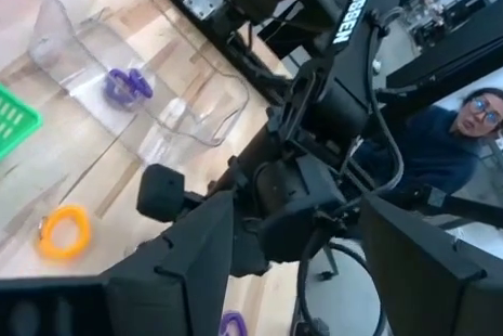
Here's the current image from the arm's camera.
With image rows numbered from the top starting at zero, is the row number of the purple spring keychain located at <126, 94> larger than that of the orange keychain located at <73, 212>?
no
To slide the purple spring keychain located at <126, 94> away from the centre of the photo, which side of it should I push, right or left?
right
If you crop this photo a little at a time from the bottom edge, which of the purple spring keychain located at <126, 94> or the orange keychain located at <73, 212> gets cut off first?
the orange keychain
